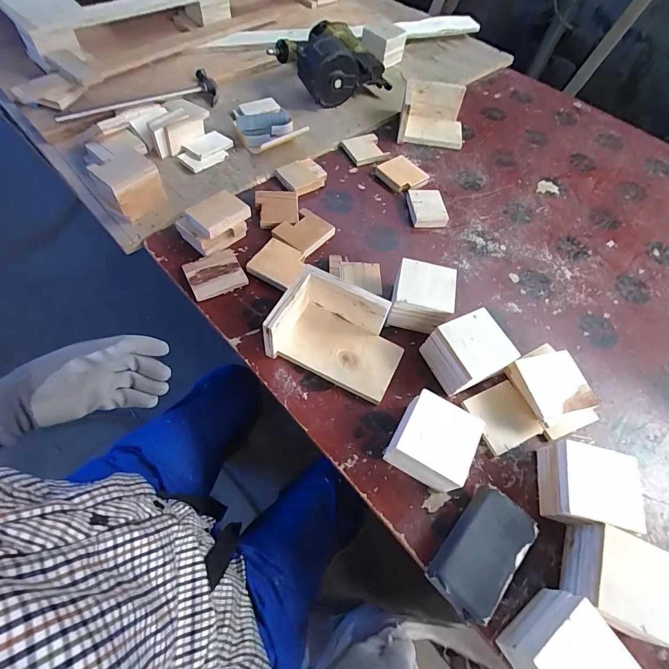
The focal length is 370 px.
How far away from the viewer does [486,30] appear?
6.409 feet

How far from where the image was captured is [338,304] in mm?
582

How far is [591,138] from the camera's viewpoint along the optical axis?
3.105 ft

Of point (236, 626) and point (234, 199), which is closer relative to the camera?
point (236, 626)

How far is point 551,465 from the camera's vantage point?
1.642ft

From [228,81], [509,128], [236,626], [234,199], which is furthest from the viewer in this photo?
[509,128]

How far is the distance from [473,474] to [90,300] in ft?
4.12

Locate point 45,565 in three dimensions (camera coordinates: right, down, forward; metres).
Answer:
(-0.171, 0.137, 0.220)

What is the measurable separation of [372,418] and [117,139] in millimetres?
700

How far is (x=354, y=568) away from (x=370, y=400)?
2.142 ft

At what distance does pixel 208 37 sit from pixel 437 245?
2.295ft

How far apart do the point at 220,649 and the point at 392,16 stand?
139.4 centimetres

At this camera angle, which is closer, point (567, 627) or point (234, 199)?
point (567, 627)

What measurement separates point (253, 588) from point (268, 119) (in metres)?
0.88

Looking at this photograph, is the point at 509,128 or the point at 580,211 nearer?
the point at 580,211

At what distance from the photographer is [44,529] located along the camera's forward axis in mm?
237

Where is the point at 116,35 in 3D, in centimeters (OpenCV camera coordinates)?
(-44.1, -60.5, 75.3)

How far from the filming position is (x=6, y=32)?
2.481ft

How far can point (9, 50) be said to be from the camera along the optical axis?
774 mm

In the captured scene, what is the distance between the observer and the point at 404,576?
0.94 m

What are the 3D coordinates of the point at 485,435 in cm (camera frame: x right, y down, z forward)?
(22.2, 14.9, 54.7)

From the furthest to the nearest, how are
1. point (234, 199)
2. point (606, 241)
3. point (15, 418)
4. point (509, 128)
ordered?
point (509, 128) → point (606, 241) → point (234, 199) → point (15, 418)

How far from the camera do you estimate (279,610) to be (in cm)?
51.7
